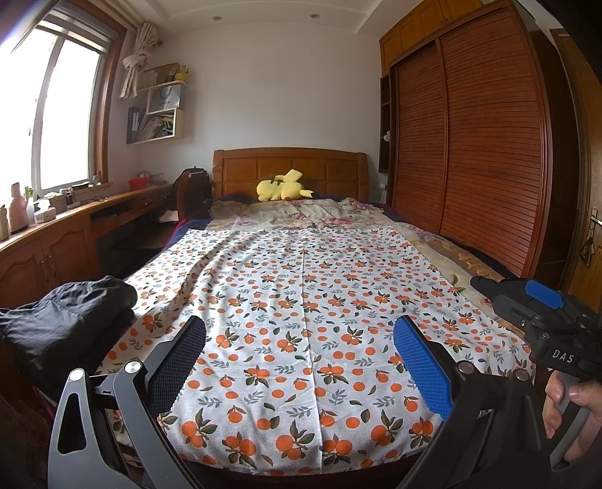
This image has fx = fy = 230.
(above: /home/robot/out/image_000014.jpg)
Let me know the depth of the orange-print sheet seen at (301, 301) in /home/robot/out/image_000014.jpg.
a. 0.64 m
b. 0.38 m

a.

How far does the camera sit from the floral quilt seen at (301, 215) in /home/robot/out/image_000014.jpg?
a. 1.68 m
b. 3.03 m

a.

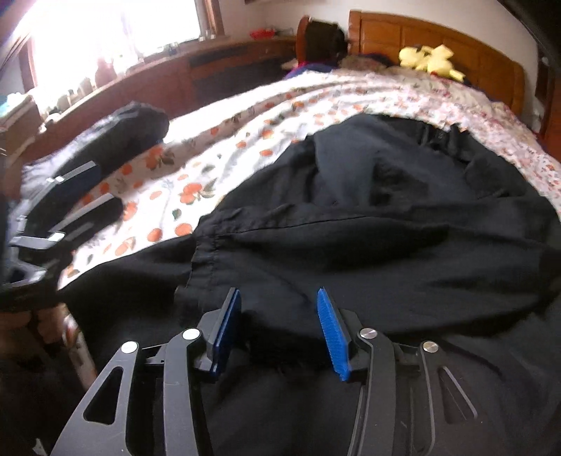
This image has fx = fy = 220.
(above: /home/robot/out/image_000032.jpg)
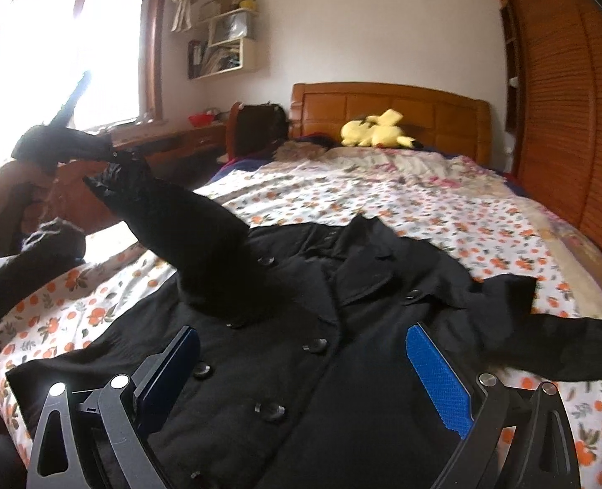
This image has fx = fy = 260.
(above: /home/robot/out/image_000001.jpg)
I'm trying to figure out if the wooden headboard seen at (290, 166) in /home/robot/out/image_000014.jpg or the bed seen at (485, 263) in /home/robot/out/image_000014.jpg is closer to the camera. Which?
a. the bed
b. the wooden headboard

a.

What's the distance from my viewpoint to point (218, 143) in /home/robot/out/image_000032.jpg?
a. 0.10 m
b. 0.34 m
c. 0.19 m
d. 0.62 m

b.

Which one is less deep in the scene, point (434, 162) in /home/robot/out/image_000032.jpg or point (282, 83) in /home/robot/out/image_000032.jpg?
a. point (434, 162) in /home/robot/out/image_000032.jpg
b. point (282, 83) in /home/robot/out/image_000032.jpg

a.

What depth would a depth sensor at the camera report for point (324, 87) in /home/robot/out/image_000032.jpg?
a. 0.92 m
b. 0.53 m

b.

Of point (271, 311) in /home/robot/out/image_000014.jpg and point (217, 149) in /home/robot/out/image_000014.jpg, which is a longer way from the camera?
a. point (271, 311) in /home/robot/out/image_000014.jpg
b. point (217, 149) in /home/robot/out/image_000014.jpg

b.

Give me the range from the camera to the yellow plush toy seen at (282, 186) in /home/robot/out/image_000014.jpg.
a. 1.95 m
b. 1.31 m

a.

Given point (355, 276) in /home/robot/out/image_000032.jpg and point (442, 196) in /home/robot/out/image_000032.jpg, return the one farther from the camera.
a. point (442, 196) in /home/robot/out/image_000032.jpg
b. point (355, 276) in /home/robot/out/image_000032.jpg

a.

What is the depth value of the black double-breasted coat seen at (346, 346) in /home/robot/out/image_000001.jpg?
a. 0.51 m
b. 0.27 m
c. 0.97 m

b.

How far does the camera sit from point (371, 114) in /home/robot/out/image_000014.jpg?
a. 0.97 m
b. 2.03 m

b.

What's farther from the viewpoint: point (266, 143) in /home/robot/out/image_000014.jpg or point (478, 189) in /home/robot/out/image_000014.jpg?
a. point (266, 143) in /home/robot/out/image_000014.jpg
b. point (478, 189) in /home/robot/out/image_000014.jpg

a.

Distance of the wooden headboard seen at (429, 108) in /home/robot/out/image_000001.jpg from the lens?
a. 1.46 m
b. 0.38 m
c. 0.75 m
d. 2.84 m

a.

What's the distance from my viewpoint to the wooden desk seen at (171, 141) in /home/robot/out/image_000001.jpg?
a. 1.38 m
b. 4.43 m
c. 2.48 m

a.

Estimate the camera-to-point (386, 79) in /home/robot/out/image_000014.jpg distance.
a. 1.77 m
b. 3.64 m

a.

